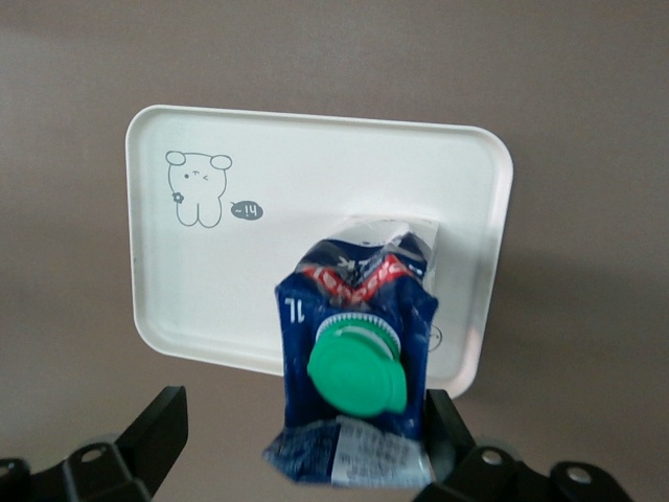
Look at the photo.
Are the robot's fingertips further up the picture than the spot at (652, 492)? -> Yes.
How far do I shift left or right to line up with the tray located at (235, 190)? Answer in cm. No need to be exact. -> For the tray located at (235, 190): 7 centimetres left.
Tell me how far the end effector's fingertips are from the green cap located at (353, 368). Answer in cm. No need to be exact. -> The fingertips are 4 centimetres from the green cap located at (353, 368).
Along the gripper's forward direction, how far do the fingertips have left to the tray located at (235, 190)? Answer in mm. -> 189 millimetres ahead.
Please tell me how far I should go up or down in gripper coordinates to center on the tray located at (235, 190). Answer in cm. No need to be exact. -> The up/down move of the end effector in its own frame that lines it up with the tray located at (235, 190) is 9 centimetres up.
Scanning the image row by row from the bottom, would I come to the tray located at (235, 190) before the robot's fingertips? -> No.
